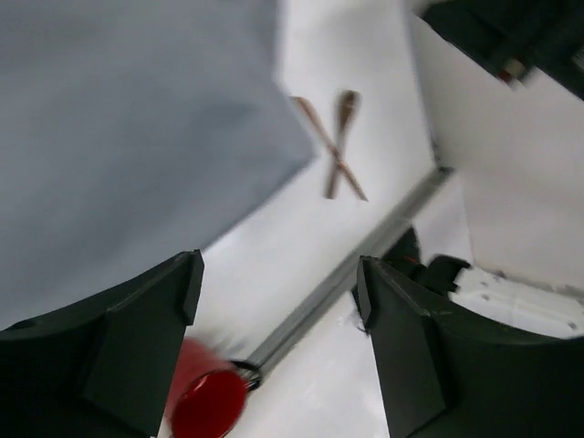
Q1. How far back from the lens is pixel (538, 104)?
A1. 59.2 centimetres, roughly.

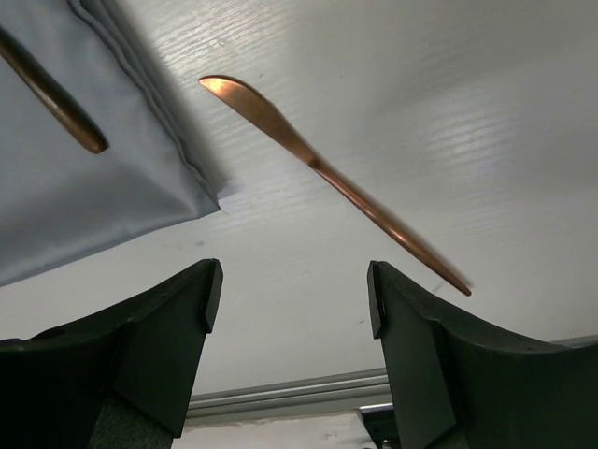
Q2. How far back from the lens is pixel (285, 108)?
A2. 19.4 centimetres, roughly.

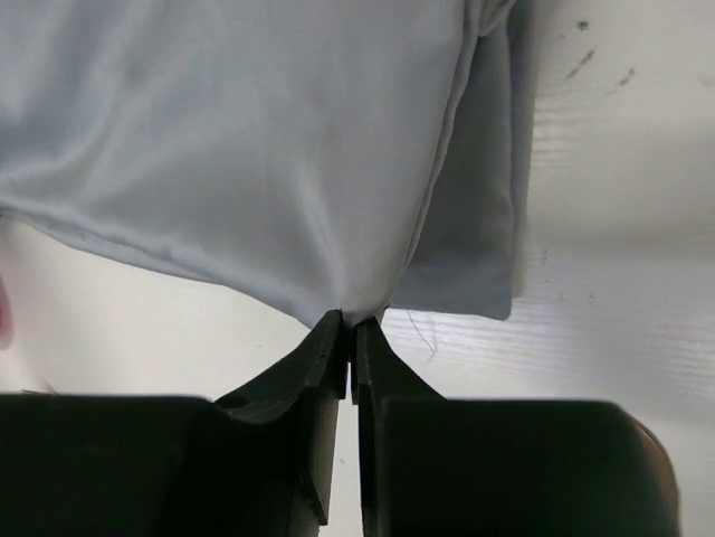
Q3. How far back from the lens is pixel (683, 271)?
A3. 14.4 centimetres, roughly.

